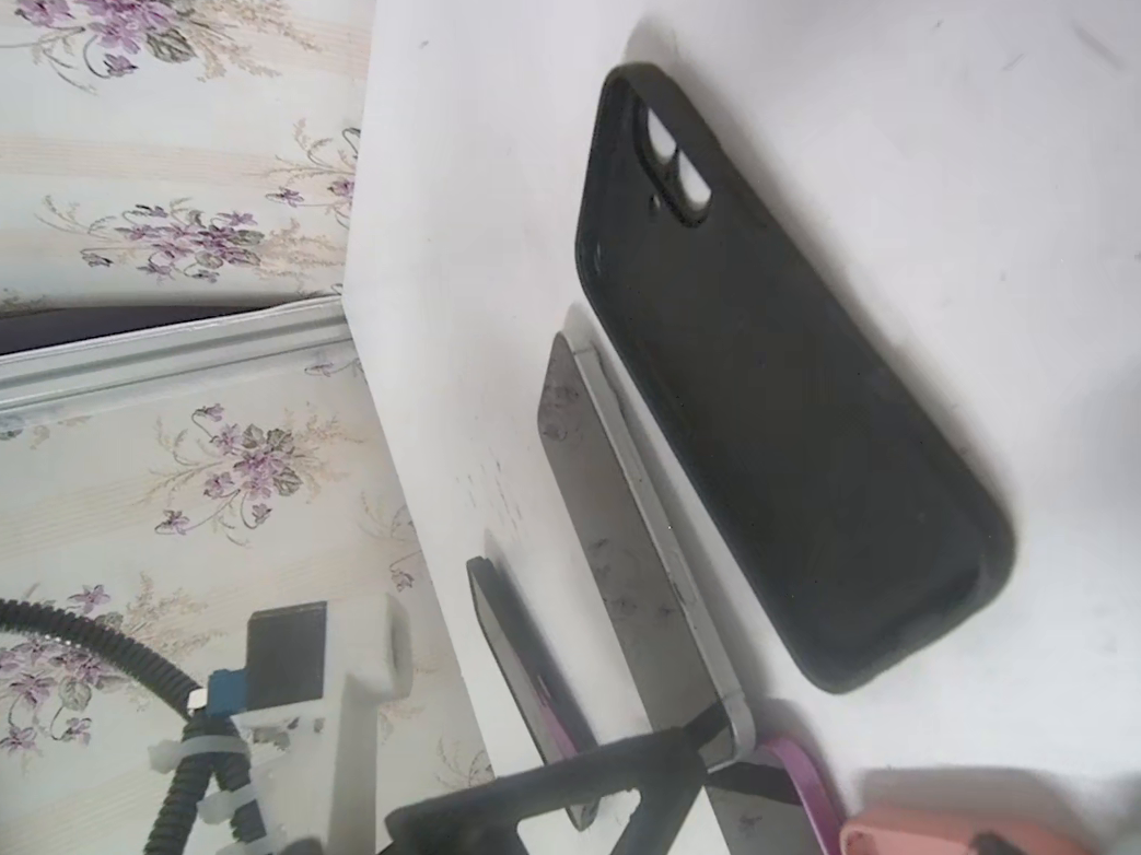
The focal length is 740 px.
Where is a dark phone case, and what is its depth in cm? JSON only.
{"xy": [863, 526], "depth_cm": 16.5}
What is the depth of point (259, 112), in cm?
47.0
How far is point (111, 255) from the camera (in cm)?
57.6
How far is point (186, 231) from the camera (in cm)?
56.9
